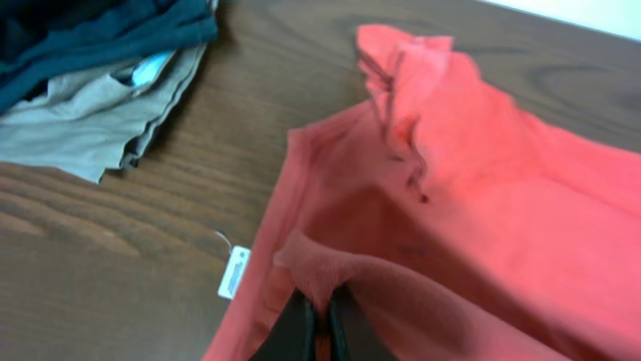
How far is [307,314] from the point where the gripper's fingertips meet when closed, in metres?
0.024

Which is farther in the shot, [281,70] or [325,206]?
[281,70]

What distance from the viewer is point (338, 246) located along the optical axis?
8.70 inches

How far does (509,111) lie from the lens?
0.266 m

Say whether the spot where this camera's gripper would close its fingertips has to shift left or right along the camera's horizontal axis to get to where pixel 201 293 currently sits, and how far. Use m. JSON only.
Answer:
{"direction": "left", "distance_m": 0.074}

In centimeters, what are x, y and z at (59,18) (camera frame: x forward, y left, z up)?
(19.4, 15.8, 9.8)

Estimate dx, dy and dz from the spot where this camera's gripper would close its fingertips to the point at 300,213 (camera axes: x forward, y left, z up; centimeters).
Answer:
(13.3, 1.5, 1.1)

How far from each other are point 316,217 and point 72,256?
6.09 inches

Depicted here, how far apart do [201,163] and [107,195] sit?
64 mm

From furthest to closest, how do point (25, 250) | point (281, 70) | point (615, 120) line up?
1. point (615, 120)
2. point (281, 70)
3. point (25, 250)

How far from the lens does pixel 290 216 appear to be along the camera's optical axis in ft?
0.746

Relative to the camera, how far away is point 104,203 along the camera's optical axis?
21.5 centimetres

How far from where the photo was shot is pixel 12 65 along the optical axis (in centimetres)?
18.6

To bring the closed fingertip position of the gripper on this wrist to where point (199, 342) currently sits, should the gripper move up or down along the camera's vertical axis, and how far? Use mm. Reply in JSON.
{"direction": "down", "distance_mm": 61}

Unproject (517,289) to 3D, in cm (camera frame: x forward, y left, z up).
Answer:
(22.7, -13.7, -7.6)

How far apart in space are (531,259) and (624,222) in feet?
0.339

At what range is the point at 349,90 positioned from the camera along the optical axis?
0.929ft

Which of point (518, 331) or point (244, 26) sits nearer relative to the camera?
point (518, 331)

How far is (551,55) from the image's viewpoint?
1.121ft

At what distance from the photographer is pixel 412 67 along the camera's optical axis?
0.248 metres

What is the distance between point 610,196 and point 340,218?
0.236 meters

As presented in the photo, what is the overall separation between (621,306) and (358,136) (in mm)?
229

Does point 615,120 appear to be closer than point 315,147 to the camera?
No

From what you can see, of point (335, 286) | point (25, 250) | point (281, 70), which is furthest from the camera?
point (281, 70)

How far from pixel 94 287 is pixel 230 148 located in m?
0.122

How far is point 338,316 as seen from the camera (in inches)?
2.76

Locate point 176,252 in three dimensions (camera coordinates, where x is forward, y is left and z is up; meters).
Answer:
(0.209, 0.094, -0.046)
